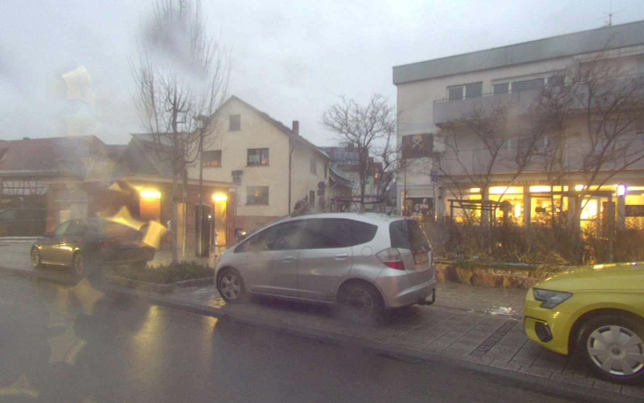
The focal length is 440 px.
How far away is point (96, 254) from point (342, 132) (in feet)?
22.9

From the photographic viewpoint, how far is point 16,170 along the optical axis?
47.8 meters

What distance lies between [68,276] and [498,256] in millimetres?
10268

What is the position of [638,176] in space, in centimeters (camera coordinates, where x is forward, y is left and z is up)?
(2064, -1385, 106)

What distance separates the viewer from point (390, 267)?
581cm

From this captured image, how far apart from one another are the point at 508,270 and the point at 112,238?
28.6ft

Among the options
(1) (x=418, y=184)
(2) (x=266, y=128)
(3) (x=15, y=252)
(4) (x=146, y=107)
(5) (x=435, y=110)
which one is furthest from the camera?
(2) (x=266, y=128)

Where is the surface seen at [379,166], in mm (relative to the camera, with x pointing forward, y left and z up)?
(12849, -1652, 993)

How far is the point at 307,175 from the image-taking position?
35.2 m

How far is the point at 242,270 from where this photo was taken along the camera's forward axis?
280 inches

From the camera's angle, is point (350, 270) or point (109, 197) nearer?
point (350, 270)

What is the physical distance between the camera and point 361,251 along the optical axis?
5.99 m

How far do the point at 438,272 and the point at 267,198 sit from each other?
24.9 m

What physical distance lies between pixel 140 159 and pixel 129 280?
122 feet

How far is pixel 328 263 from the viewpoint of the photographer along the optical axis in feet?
20.3

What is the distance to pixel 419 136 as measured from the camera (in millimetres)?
26799

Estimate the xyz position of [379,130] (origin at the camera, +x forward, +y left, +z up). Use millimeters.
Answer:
(11650, -1490, 1805)

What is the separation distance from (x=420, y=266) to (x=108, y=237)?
7518 millimetres

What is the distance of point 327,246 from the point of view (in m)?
6.73

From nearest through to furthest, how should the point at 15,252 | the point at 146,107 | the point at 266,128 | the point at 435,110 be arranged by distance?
the point at 146,107
the point at 15,252
the point at 435,110
the point at 266,128

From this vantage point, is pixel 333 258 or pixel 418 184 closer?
pixel 333 258

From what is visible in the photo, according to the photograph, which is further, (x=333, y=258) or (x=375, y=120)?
(x=375, y=120)

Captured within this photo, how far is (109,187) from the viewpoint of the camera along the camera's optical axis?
55.4ft
